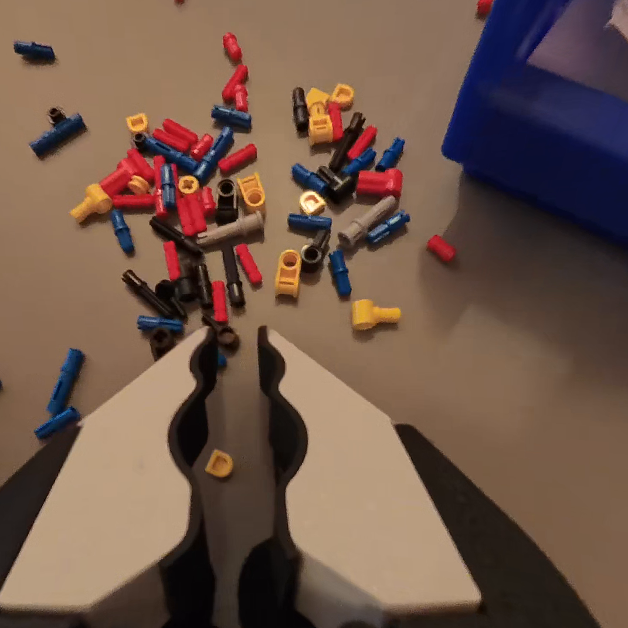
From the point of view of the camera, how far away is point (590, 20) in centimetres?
17.1

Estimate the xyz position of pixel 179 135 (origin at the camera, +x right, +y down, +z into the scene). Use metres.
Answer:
(-0.054, -0.066, 0.188)

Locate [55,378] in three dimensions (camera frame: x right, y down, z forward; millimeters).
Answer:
(-94, 24, 155)

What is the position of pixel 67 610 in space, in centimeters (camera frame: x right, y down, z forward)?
(-3.3, 3.9, 5.3)

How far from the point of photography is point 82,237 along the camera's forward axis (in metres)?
0.176

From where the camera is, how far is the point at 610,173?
14.2 cm

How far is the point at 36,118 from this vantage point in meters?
0.193

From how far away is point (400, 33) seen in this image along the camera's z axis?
0.703ft

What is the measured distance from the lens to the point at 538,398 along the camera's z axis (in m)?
0.164

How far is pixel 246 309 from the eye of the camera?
0.169 metres

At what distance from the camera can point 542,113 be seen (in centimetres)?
13.9

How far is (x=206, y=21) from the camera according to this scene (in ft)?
0.701
